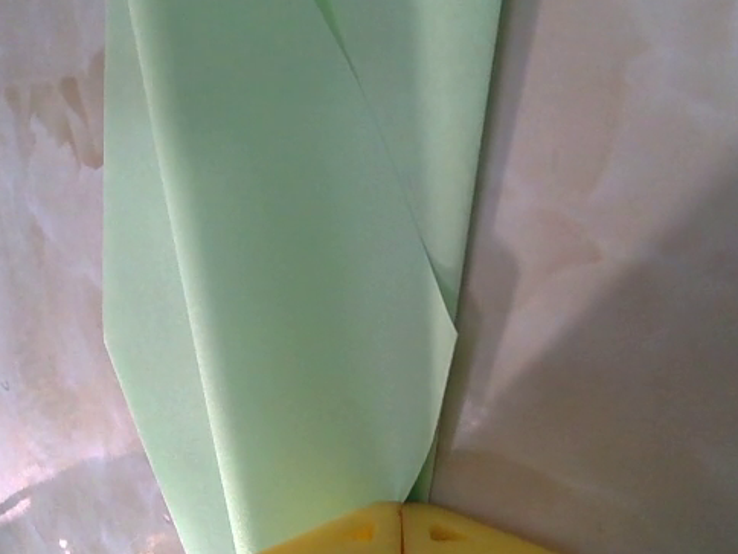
Looking at the spot at pixel 284,327 and the spot at pixel 639,483, the one further back is the spot at pixel 284,327.
The range from the camera to the spot at pixel 133,528 is sixteen centimetres.
The spot at pixel 543,431 appears at a camera distance of seven centimetres.
Looking through the camera, the spot at pixel 571,186 is about seven centimetres away.
The camera is separated from the spot at pixel 430,145 by eight centimetres.
